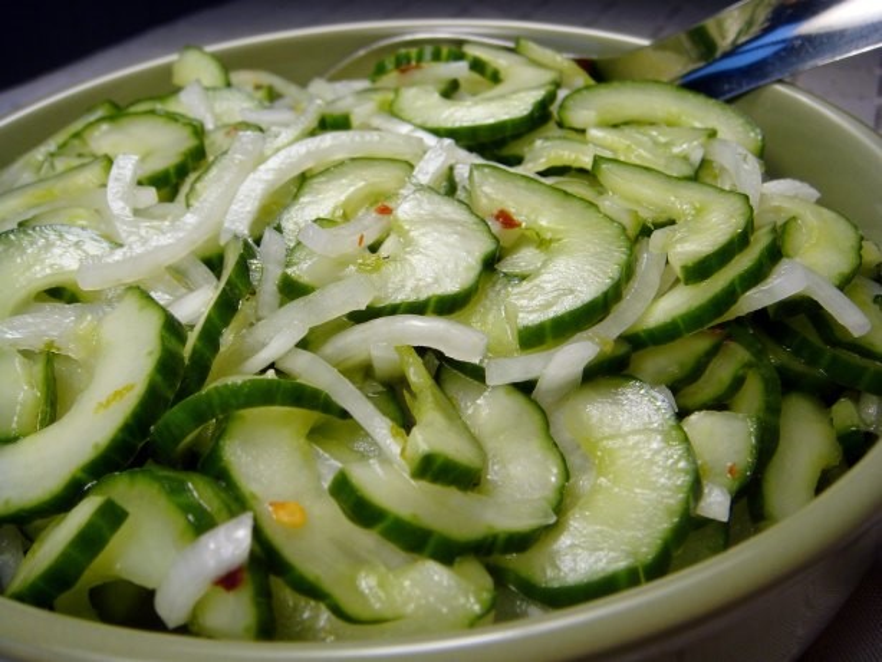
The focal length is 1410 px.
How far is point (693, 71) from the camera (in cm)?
33.7
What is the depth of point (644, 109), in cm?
31.3
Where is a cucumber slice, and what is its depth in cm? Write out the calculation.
Position in the image: (323, 529)
Edges: (220, 437), (476, 621)
Span in the image = √((476 - 220)² + (621 - 437)²) = 315 px
Physical span ≈ 4.7 cm
Depth = focal length · physical span / span in the image = 1410 · 4.7 / 315 = 21.0 cm
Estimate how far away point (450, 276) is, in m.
0.242
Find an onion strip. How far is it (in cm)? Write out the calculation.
Position in the image: (203, 567)
Edges: (158, 615), (253, 514)
Span in the image = √((253 - 158)² + (615 - 514)²) = 139 px
Physical span ≈ 1.9 cm
Depth = focal length · physical span / span in the image = 1410 · 1.9 / 139 = 19.3 cm
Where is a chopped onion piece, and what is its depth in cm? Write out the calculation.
Position in the image: (308, 161)
Edges: (227, 211), (417, 138)
Span in the image = √((417 - 227)² + (211 - 138)²) = 204 px
Physical span ≈ 4.1 cm
Depth = focal length · physical span / span in the image = 1410 · 4.1 / 204 = 28.3 cm
